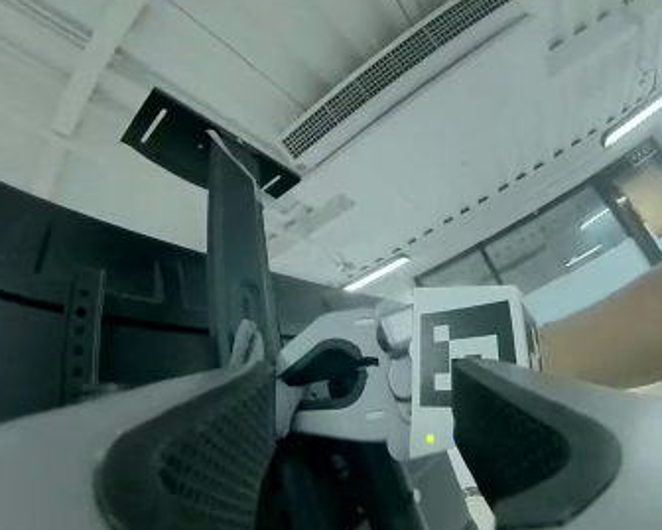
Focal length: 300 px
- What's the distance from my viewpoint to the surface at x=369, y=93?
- Maybe 122 cm.
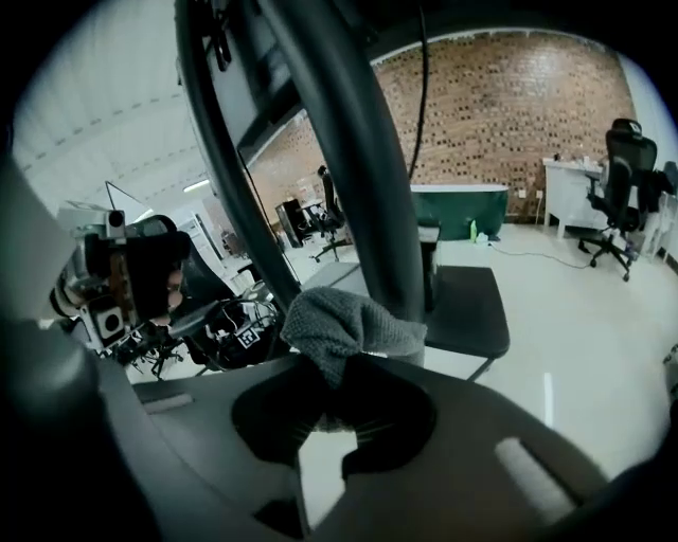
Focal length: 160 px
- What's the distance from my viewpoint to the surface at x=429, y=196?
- Maybe 147 cm.
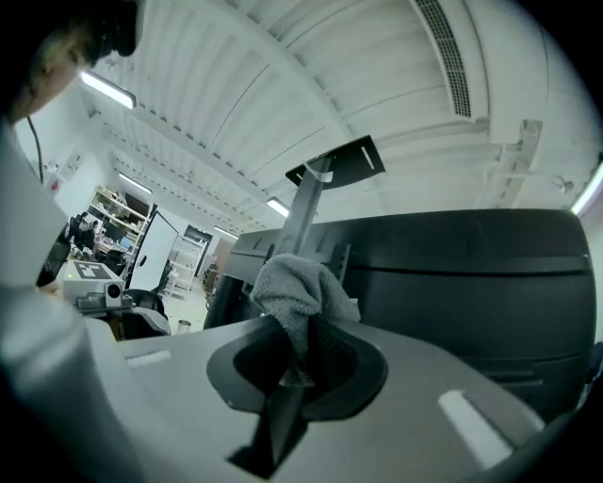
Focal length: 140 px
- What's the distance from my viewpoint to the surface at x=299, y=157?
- Maybe 157 cm.
